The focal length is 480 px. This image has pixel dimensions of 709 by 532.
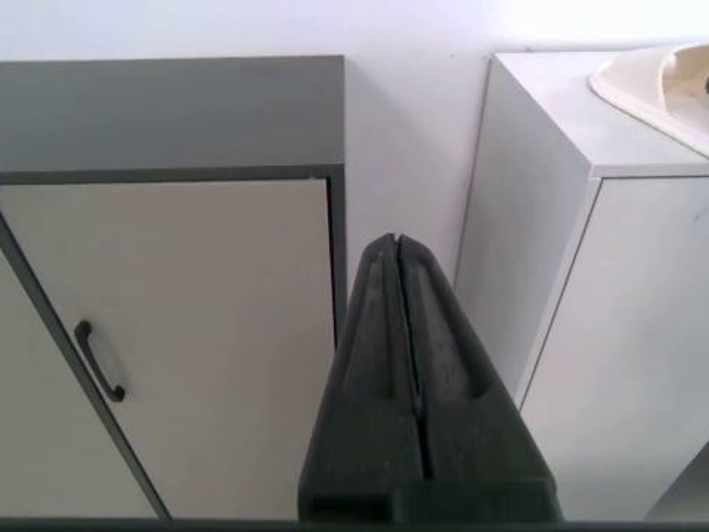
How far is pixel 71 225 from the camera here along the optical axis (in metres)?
0.341

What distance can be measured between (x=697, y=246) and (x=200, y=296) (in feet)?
1.235

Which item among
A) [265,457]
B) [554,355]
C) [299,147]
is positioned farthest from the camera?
[265,457]

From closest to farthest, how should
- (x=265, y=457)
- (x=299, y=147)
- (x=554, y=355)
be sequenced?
(x=299, y=147)
(x=554, y=355)
(x=265, y=457)

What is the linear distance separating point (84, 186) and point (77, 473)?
399 mm

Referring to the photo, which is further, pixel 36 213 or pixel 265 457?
pixel 265 457

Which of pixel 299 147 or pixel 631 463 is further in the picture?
pixel 631 463

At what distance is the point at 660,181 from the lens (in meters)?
0.326

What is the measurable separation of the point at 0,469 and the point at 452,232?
61.3cm

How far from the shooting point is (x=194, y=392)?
0.459 m

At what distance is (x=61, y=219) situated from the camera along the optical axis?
338 millimetres

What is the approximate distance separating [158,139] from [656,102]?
36.3 cm

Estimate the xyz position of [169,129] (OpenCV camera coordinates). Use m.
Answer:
(-0.137, -0.101, 0.363)

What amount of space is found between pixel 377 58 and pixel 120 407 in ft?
1.450

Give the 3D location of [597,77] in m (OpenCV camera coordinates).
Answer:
(0.213, -0.165, 0.432)

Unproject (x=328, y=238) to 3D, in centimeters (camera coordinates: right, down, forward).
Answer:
(-1.9, -1.9, 34.5)

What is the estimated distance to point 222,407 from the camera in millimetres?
472

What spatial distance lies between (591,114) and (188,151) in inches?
12.05

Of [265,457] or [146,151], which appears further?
[265,457]

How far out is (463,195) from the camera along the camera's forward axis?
2.087 feet

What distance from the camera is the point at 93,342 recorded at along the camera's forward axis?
416mm

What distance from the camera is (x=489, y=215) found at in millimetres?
545

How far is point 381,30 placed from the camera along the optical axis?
20.19 inches
